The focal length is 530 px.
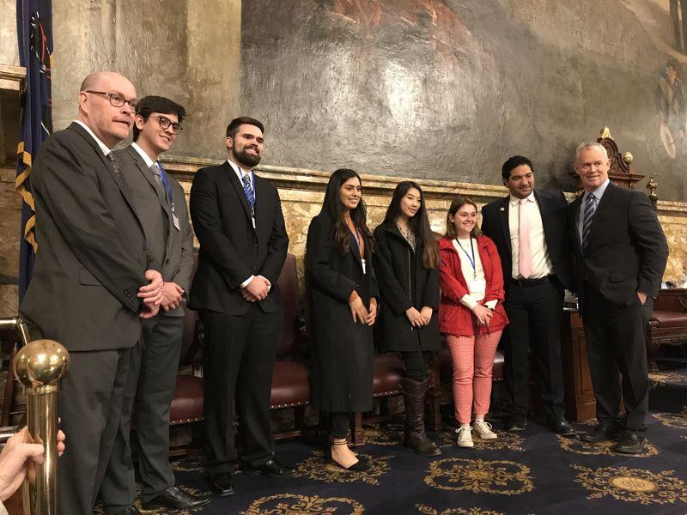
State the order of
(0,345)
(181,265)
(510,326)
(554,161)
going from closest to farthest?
1. (181,265)
2. (0,345)
3. (510,326)
4. (554,161)

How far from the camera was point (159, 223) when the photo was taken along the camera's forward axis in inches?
99.2

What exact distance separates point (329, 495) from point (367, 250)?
57.9 inches

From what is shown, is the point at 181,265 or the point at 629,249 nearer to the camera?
the point at 181,265

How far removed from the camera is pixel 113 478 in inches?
93.1

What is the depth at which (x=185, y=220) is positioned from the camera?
282 centimetres

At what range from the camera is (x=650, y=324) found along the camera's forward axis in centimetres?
511

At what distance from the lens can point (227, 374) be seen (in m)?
2.77

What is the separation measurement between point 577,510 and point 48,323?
7.97 feet

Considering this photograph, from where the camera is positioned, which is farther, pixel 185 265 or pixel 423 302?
pixel 423 302

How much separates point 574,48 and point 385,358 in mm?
4723

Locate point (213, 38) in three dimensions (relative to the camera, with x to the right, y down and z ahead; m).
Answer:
(-1.01, -1.71, 4.11)

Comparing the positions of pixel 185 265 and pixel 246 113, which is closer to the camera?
pixel 185 265

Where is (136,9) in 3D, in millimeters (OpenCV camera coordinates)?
(-1514, -1809, 3859)

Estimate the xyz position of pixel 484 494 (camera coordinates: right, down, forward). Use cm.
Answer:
(71, 119, 265)

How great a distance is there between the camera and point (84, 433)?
1.94 meters

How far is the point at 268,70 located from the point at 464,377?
9.37ft

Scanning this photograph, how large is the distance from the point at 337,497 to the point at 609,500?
1327 mm

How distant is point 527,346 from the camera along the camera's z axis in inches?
152

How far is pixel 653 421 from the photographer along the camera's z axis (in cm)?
412

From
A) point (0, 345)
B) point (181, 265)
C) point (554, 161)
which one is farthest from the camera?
point (554, 161)

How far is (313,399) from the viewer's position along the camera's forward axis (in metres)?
3.26

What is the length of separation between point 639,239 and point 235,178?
101 inches
